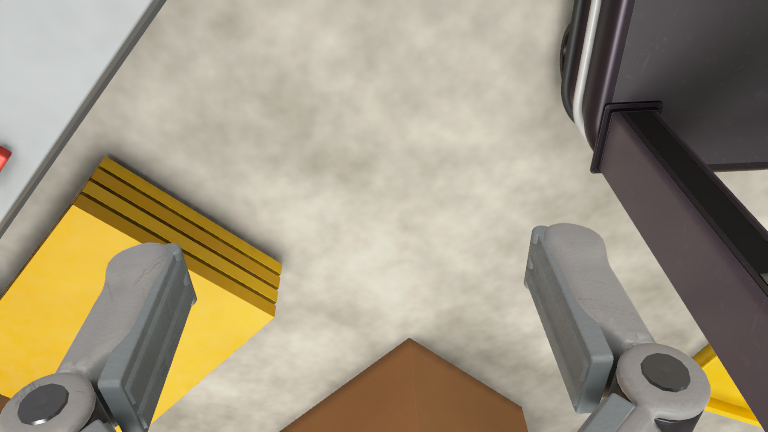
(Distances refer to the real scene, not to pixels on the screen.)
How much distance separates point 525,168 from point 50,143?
1176 millimetres

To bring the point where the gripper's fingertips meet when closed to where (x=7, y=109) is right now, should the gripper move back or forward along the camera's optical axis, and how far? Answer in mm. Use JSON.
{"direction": "forward", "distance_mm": 216}

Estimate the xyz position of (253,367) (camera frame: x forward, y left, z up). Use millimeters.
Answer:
(1797, 410, -476)

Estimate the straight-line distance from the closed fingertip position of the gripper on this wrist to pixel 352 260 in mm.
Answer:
1432

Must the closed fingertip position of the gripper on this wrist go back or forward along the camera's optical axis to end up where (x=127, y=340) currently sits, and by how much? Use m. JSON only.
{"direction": "back", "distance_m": 0.026}

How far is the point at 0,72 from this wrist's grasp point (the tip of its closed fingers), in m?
0.306

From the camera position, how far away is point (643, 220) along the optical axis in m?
0.890

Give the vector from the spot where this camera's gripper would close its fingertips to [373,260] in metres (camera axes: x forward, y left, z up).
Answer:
(1.428, 0.023, -0.111)

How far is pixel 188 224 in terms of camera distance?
1.354 metres

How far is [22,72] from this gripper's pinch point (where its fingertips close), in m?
0.298

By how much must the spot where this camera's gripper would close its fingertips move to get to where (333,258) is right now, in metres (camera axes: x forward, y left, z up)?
(1.418, 0.130, -0.105)

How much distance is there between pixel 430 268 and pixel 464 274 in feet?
0.327

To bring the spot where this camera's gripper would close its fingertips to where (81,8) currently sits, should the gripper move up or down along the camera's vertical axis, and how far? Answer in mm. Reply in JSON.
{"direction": "up", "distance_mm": 119}

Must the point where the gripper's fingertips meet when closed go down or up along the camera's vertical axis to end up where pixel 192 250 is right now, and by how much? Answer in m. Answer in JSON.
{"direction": "down", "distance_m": 0.070}

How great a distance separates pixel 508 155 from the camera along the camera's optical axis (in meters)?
1.364

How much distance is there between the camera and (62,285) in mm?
1278

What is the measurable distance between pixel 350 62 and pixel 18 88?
92.8cm

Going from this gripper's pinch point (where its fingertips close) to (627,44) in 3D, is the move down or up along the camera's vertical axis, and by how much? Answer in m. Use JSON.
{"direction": "up", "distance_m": 0.287}

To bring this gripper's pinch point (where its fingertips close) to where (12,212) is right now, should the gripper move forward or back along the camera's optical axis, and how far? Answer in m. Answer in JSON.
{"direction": "forward", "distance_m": 0.310}

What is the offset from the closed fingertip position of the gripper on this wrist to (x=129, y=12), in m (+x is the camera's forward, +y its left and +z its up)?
(0.185, 0.130, 0.118)
